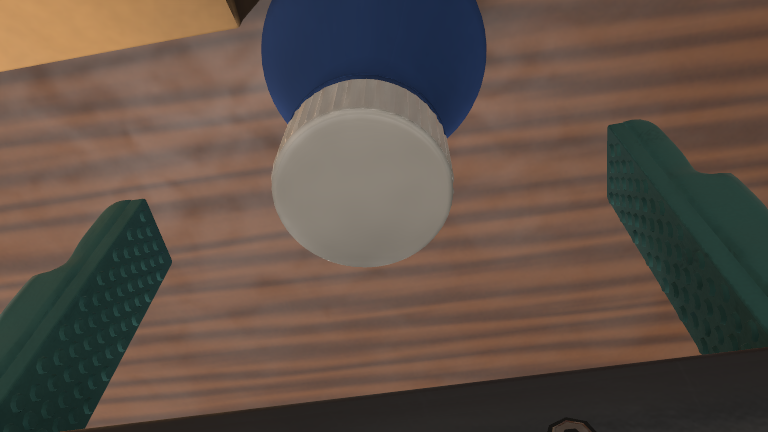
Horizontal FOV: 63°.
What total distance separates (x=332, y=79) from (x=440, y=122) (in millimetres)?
23

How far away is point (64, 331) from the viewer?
0.372 feet

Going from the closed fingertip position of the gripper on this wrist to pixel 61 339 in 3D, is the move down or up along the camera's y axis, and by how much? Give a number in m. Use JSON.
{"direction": "down", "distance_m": 0.027}

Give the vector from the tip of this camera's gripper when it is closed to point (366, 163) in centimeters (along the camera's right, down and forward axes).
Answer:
(-0.1, -0.5, -4.2)

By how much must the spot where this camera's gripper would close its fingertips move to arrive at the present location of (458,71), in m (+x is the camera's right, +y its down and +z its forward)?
(0.021, -0.032, 0.006)

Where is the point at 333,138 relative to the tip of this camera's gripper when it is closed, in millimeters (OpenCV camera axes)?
(-7, -9, -44)

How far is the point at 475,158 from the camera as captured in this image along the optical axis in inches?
12.16

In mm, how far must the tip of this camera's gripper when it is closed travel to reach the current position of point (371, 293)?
206

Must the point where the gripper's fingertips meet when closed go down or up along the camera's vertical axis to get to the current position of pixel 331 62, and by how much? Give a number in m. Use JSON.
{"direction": "up", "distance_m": 0.030}

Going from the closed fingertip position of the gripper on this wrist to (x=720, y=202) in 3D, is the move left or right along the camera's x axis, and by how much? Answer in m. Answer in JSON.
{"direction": "right", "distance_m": 0.060}

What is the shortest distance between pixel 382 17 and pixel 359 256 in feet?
0.196

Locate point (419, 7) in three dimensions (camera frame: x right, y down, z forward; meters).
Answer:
(0.009, -0.051, 0.153)

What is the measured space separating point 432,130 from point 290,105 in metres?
0.053

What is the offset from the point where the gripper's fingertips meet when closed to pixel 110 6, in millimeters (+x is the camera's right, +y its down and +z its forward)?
(-84, -62, 44)

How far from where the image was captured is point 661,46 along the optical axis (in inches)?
11.00

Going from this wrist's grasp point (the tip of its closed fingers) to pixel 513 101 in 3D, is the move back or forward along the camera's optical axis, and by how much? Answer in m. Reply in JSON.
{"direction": "forward", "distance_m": 0.141}

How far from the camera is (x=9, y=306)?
0.392 feet

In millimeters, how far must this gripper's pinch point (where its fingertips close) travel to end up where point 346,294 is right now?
208

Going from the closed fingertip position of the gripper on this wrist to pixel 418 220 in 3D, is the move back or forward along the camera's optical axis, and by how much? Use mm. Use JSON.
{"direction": "back", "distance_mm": 36}

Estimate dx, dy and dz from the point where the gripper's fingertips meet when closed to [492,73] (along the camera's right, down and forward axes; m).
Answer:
(0.052, -0.061, 0.134)
